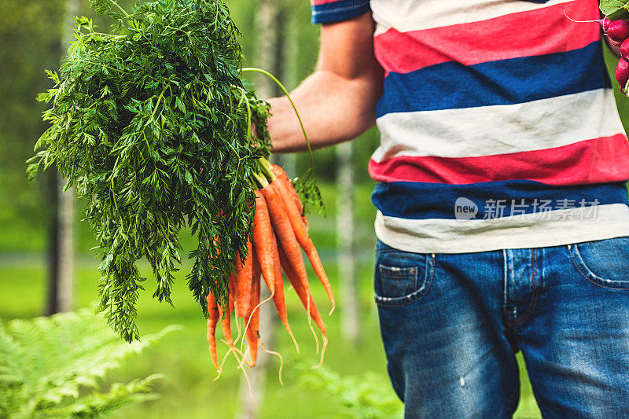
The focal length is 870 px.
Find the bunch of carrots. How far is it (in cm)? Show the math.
Location: (270, 266)
Edges: (241, 366), (285, 173)
Size in the image = √((285 - 241)² + (366 - 173)²) = 198 px
Real size ≈ 25.2 cm
Distance from the camera = focal length · real size / size in the image = 870 · 25.2 / 198 = 110.7 cm
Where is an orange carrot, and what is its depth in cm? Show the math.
Location: (304, 240)
Edges: (276, 181), (334, 306)
Size in the image = √((334 - 276)² + (306 - 181)²) = 138 px
Real size ≈ 18.3 cm
Distance from the camera = focal length · real size / size in the image = 870 · 18.3 / 138 = 115.4 cm
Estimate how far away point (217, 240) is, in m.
0.98
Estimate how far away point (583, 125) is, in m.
1.01
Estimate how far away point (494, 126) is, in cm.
102.9
